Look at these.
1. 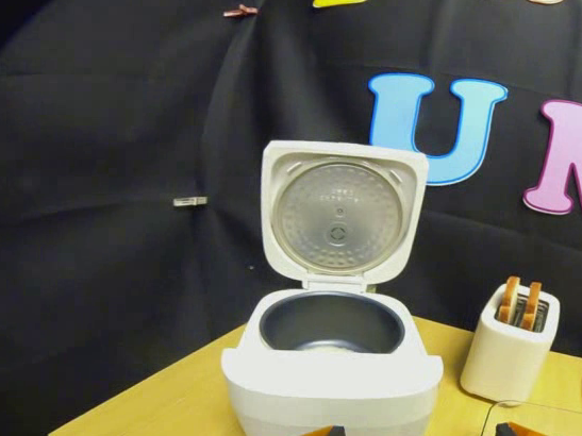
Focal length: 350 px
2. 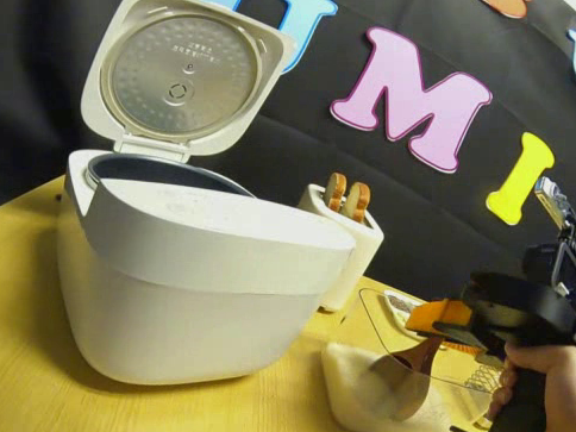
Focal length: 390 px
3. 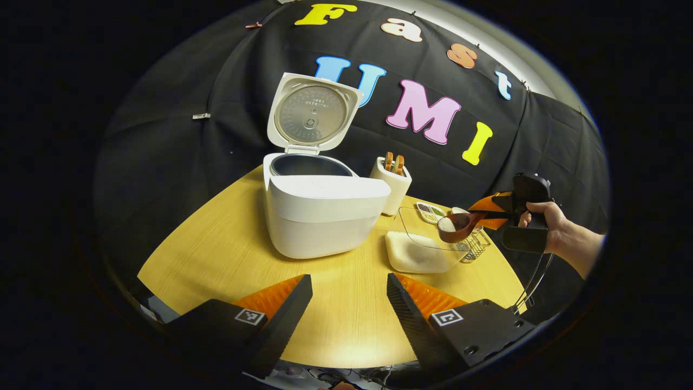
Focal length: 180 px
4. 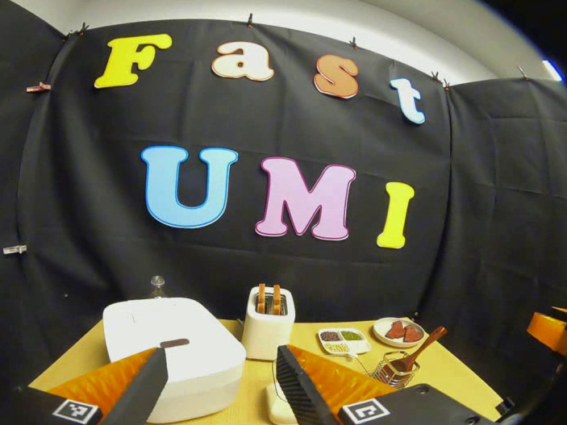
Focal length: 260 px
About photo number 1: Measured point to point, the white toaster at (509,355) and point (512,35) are 78 cm apart.
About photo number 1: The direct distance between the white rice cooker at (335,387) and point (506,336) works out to 29 cm.
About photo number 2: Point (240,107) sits 52 cm from the camera.
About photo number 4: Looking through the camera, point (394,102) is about 98 cm away.
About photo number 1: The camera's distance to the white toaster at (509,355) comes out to 37 cm.
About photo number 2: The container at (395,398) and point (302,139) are 62 cm apart.
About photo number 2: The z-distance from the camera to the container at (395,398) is 36 cm.
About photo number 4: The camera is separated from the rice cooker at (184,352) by 31 cm.
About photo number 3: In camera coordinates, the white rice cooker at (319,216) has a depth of 26 cm.
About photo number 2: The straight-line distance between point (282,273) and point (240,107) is 33 cm.
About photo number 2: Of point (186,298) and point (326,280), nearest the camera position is point (186,298).
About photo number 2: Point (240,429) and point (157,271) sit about 19 cm from each other.
